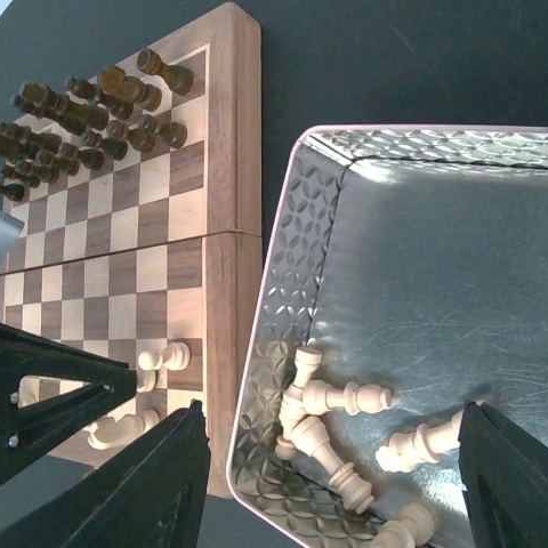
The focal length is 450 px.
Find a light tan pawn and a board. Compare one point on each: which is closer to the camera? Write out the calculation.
Light tan pawn: pixel (311, 438), depth ≈ 21.5 cm
Board: pixel (136, 256), depth ≈ 29.1 cm
Comparison: 21.5 < 29.1
Answer: light tan pawn
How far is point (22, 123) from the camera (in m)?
0.405
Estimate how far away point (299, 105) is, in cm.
26.1
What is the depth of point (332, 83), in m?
0.249
